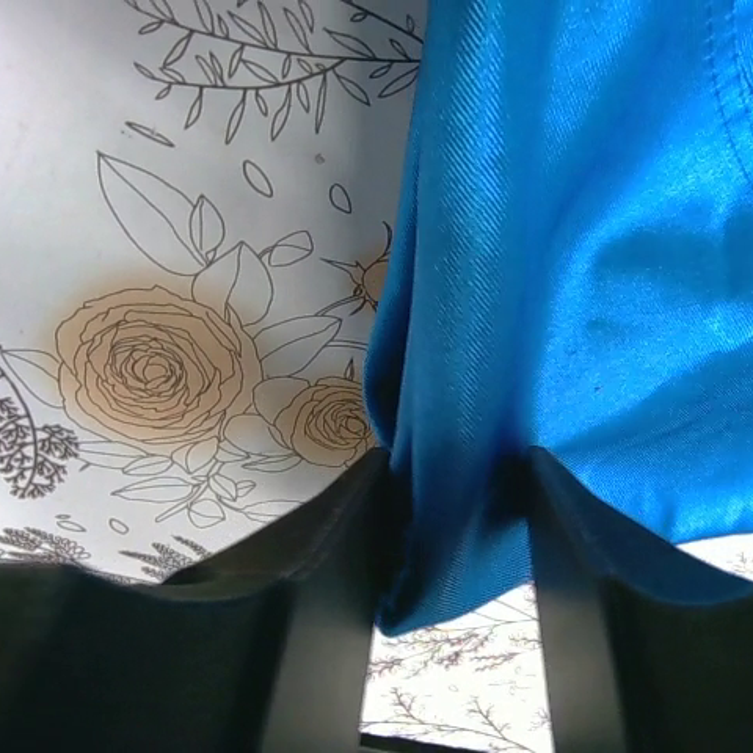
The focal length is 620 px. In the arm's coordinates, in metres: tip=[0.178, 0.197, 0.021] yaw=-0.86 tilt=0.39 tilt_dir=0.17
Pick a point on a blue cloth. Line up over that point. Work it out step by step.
Blue cloth: at (676, 267)
Spot straight below the gripper: (457, 462)
Offset right in the image ≈ 0.052 m
Offset up in the image ≈ 0.044 m
Image right, in the arm's axes = (cos(yaw), sin(yaw)) = (cos(-0.86), sin(-0.86)) = (0.652, -0.758)
Image up, in the arm's axes = (-sin(yaw), cos(yaw)) = (0.758, 0.652)
Move = offset right × image right + offset up × image up = 0.052 × (0.652, -0.758) + 0.044 × (0.758, 0.652) = (0.067, -0.011) m
Target = tip + move = (0.178, 0.197) + (0.067, -0.011) = (0.245, 0.186) m
Distance to move = √(0.067² + (-0.011)²) = 0.068 m
Lined up already (within 0.02 m)? 0.068 ≥ 0.02, so no
